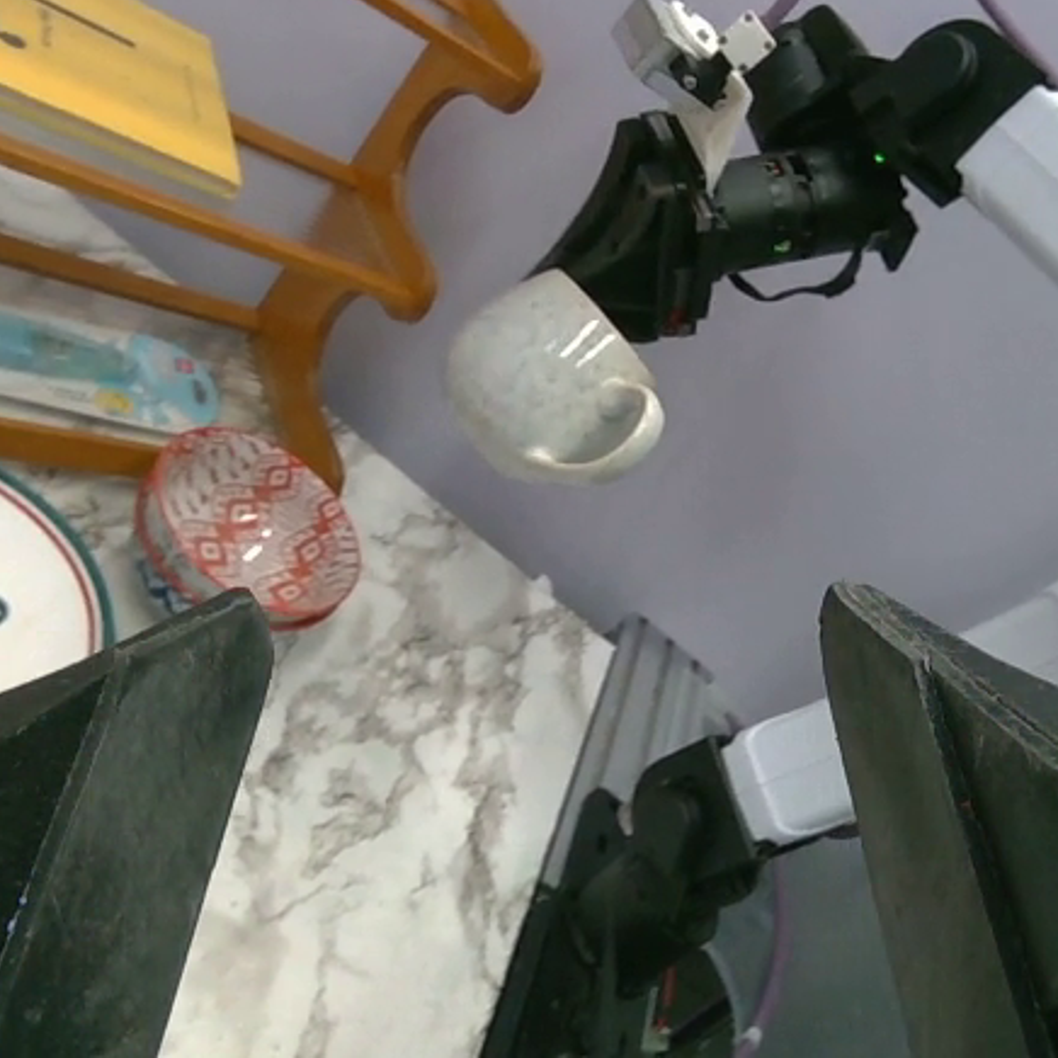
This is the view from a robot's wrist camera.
The mug seen at (556,401) or the dish rack seen at (474,61), which one's closer? Reply in plain English.
=> I'd say the mug.
How wide does the hand have to open to take the mug seen at (556,401)? No need to be exact. Reply in plain English.
=> About 3in.
What's the distance between the dish rack seen at (474,61) and the mug seen at (556,401)? No need to be exact. Reply in plain English.
=> Looks like 9in.
